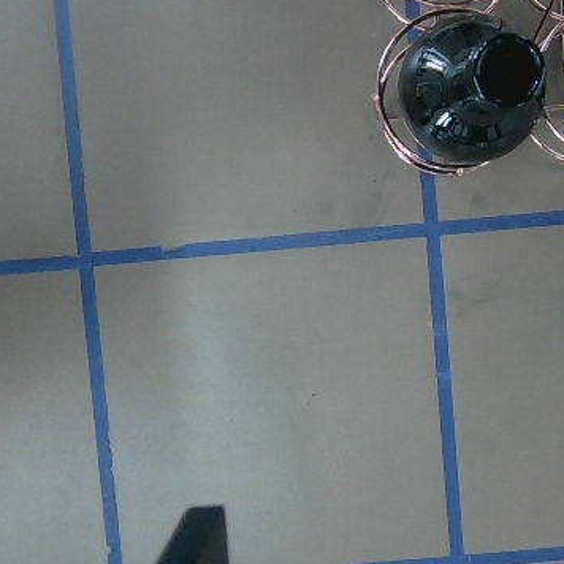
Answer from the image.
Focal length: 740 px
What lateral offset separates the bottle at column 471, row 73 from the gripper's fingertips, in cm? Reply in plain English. Lining my fingers up with the bottle at column 471, row 73 takes a sideways move of 1.6 centimeters to the right.
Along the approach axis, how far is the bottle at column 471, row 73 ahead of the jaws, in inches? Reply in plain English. Counting only the direction the gripper points, the bottle at column 471, row 73 is ahead of the jaw tips by 4.5 inches.
